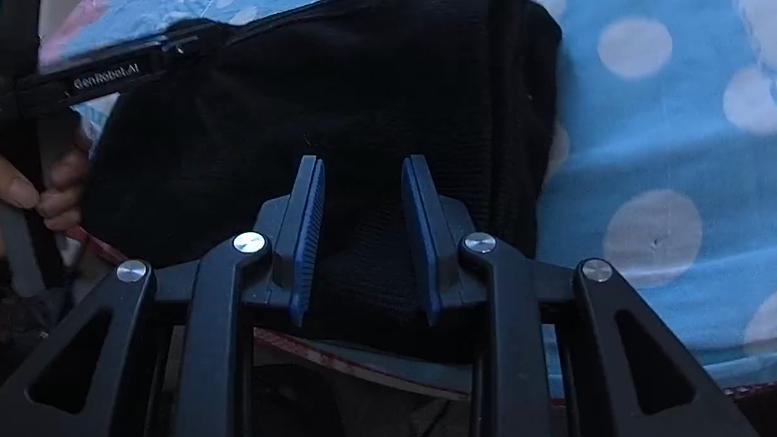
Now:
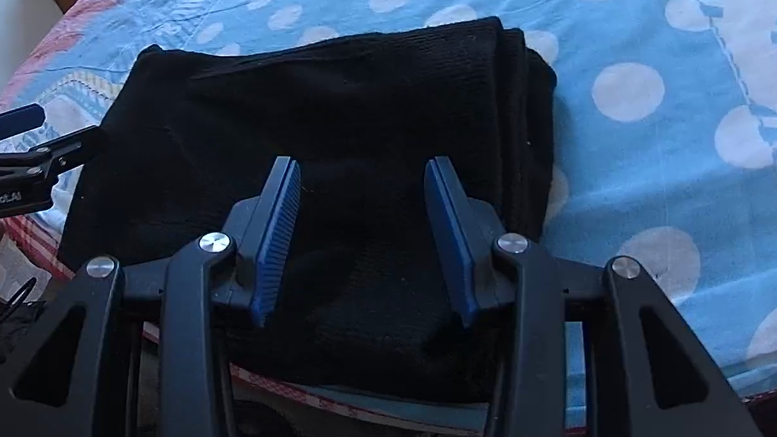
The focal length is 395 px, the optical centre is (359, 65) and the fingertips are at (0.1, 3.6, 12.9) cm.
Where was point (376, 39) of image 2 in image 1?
out of view
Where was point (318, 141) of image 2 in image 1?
[326, 96]
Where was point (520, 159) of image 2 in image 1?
[514, 117]
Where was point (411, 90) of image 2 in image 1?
[408, 41]
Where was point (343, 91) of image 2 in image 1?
[346, 45]
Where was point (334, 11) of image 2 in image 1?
out of view
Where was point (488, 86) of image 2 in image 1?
[482, 37]
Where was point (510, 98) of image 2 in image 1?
[505, 50]
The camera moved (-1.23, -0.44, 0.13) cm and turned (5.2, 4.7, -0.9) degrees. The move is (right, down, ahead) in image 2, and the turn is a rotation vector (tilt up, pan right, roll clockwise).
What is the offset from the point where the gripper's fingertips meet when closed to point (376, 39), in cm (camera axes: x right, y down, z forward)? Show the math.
In image 1: out of view, so can't triangulate
Estimated depth ≈ 16.1 cm
Right of the camera = (x - centre x) * depth / focal length = (376 - 359) * 16.1 / 395 = 0.7 cm
Down from the camera = (y - centre y) * depth / focal length = (39 - 65) * 16.1 / 395 = -1.1 cm
Offset = (right, down, depth) - fingertips = (0.7, -1.1, 16.1) - (0.1, 3.6, 12.9) = (0.6, -4.7, 3.2) cm
Would the fingertips close on that exact spot? no
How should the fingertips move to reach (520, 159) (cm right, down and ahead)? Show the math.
In image 1: (514, 117)
Lens distortion: too large to triangulate
Estimated depth ≈ 11.2 cm
Right of the camera ≈ 5.0 cm
Down from the camera ≈ 2.9 cm
Offset = (right, down, depth) - fingertips = (5.0, 2.9, 11.2) - (0.1, 3.6, 12.9) = (4.9, -0.7, -1.7) cm
Would the fingertips close on that exact spot? maybe
